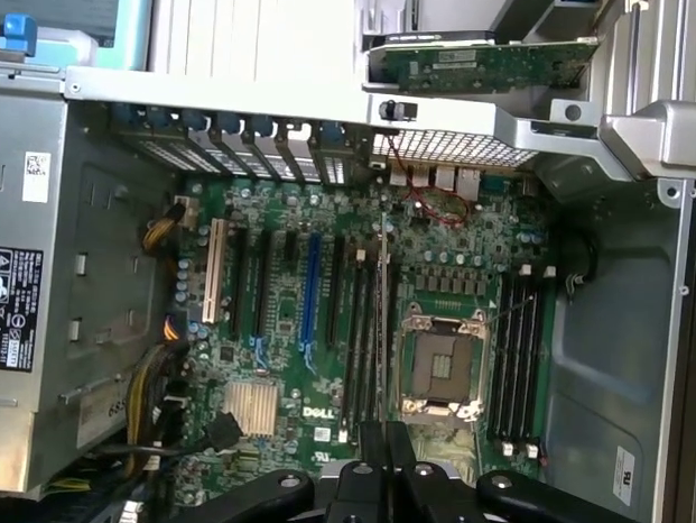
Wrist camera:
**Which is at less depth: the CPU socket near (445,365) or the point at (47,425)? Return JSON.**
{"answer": "point at (47,425)"}

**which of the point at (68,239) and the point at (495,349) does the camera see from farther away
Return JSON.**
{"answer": "point at (495,349)"}

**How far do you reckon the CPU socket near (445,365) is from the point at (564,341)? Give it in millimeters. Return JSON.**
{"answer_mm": 99}

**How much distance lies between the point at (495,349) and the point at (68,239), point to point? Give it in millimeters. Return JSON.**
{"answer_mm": 321}

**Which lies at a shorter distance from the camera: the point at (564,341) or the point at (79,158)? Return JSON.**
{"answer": "point at (79,158)"}

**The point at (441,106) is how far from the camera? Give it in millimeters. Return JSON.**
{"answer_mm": 225}

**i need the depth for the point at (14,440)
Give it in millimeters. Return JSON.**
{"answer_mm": 228}

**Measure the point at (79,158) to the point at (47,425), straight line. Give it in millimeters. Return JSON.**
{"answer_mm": 149}

